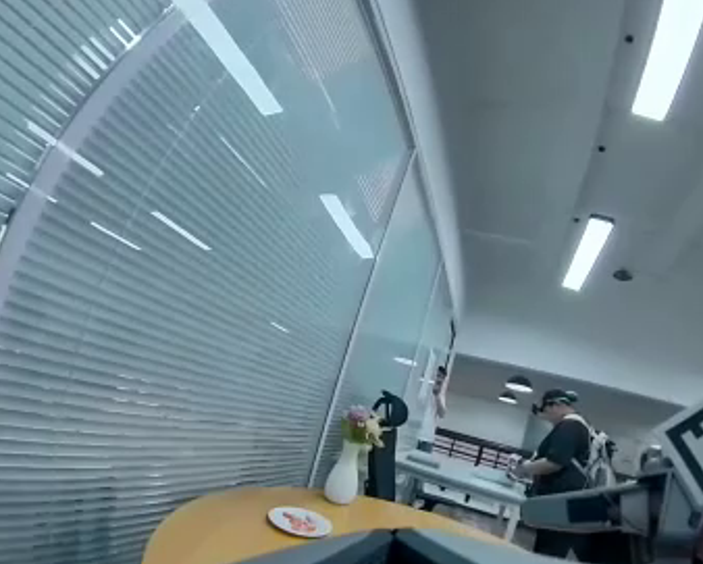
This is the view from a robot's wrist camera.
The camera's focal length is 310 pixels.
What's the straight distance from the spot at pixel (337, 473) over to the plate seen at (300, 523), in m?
Around 0.276 m.
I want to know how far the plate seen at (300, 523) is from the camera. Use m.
Around 0.574 m.
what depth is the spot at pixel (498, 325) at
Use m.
Around 4.270 m.
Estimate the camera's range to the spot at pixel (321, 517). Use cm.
Around 63.1 cm.
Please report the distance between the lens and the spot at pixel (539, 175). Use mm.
Around 3009 mm.
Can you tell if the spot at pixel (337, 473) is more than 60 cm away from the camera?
Yes.
